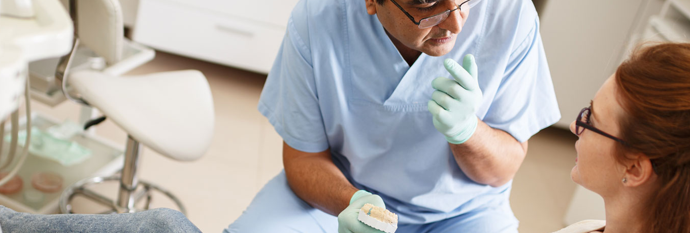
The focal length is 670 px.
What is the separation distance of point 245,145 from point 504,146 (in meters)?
1.34

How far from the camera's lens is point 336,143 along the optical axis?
4.58 feet

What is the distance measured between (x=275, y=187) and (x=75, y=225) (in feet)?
1.48

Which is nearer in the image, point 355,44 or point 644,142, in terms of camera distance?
point 644,142

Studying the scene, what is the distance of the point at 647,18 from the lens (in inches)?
107

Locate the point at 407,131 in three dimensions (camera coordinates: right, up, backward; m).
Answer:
(0.12, -0.03, -1.32)

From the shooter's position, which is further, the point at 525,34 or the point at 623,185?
the point at 525,34

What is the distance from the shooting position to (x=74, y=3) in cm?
145

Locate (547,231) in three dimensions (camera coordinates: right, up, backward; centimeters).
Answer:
(70, -40, -237)

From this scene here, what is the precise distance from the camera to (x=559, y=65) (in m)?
2.84

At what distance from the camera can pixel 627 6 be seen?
2.71 meters

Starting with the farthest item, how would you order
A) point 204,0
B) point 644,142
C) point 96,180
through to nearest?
point 204,0, point 96,180, point 644,142

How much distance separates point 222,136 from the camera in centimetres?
247

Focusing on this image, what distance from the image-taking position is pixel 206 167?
227cm

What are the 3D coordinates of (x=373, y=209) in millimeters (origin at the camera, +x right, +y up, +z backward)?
(46, -153, -1109)

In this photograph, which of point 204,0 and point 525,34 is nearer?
point 525,34

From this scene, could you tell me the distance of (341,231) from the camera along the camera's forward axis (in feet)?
3.80

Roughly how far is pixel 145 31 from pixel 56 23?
2322mm

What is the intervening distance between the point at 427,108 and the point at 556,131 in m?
2.02

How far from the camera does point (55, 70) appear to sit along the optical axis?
159 cm

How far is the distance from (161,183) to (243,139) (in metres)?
0.44

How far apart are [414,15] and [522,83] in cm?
31

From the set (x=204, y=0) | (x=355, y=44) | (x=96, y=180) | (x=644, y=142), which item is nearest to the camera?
(x=644, y=142)
